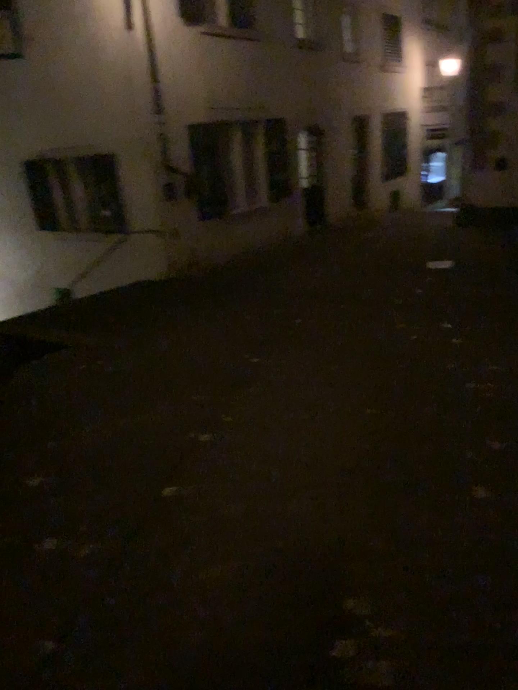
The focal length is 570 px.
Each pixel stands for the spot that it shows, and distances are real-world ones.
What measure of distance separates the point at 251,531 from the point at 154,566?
49 centimetres

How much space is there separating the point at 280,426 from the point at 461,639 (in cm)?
220

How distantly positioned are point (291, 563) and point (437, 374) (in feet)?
8.55

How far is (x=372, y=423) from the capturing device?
387 centimetres

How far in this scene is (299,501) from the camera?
2994mm

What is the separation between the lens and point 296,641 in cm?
202

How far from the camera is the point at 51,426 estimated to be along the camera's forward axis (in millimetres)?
4336

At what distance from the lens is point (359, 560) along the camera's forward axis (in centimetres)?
243

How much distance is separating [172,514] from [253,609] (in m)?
0.91

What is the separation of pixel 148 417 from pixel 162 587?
2.11 meters

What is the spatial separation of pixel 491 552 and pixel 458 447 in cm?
104

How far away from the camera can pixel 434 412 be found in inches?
154

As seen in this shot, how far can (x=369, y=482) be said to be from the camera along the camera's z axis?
310cm

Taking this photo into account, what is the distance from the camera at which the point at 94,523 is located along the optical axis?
2.97 m

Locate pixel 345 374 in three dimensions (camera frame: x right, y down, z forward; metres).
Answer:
(0.76, 0.32, 4.93)

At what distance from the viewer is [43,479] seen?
11.4 feet

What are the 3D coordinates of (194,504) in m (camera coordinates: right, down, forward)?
(-0.34, 0.90, 3.09)

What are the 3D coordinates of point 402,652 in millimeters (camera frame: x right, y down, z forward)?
(486, 1062, 1927)
